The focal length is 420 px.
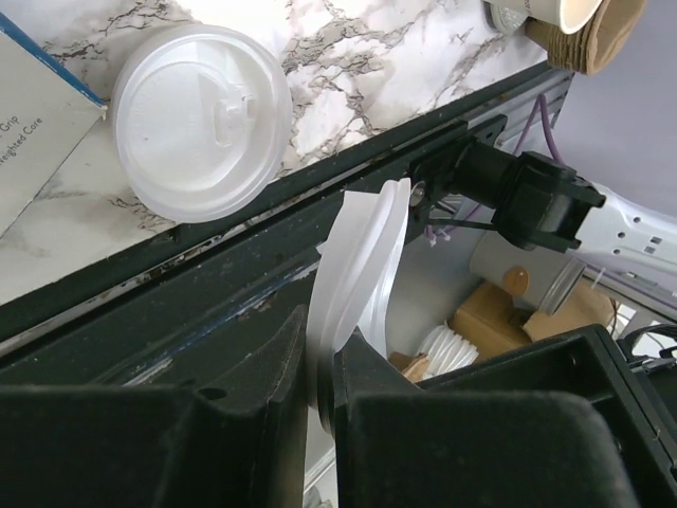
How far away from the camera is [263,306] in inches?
13.66

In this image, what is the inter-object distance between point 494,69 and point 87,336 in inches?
17.83

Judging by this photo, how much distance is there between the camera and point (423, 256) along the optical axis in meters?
0.56

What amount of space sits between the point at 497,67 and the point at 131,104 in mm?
405

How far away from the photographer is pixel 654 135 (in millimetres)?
577

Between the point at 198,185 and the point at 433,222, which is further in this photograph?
the point at 433,222

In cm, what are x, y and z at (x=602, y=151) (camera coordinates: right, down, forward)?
(40.8, -16.7, 64.0)

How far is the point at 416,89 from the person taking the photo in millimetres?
359

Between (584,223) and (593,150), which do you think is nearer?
(584,223)

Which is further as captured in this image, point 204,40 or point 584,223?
point 584,223

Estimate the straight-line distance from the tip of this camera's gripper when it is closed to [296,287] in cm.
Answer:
22.1

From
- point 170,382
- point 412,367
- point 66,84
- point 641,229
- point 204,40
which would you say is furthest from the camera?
point 412,367

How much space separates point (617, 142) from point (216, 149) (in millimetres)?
636

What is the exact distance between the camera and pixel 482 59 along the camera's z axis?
1.367ft

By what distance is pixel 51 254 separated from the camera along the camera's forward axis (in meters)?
0.20

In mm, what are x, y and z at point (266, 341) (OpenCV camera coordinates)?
(-68, 74, 376)

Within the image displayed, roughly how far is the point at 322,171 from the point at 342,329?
9.25 inches

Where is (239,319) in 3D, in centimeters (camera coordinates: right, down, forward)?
(-8.1, 4.8, 33.1)

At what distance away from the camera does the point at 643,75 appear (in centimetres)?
55.5

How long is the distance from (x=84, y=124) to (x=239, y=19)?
4.04 inches

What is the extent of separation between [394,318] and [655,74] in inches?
18.79

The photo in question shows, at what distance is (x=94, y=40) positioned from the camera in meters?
0.17

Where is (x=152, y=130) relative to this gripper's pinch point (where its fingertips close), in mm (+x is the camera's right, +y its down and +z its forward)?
(-82, -79, 43)

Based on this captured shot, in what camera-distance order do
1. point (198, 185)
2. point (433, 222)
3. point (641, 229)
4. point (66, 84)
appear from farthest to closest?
point (433, 222) > point (641, 229) > point (198, 185) > point (66, 84)

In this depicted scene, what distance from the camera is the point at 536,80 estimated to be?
556 millimetres

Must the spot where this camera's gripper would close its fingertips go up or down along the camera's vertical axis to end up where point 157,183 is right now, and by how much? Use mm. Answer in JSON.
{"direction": "up", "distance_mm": 56}

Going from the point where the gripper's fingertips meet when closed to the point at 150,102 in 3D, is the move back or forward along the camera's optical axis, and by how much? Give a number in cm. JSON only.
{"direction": "forward", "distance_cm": 3.6}
